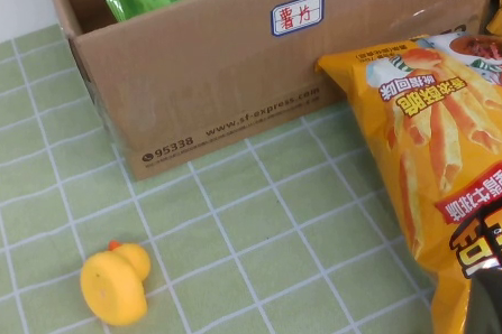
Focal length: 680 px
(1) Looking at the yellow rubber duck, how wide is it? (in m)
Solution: 0.04 m
